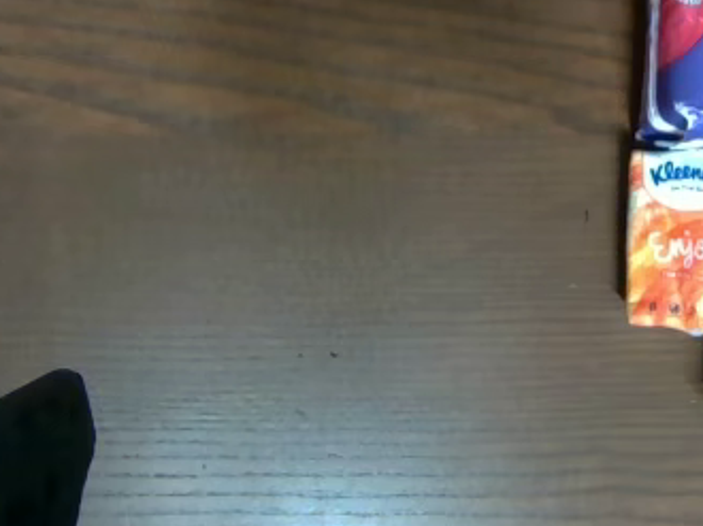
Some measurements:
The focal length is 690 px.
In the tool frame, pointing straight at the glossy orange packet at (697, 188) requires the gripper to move down.
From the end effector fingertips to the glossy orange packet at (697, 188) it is 22 centimeters.
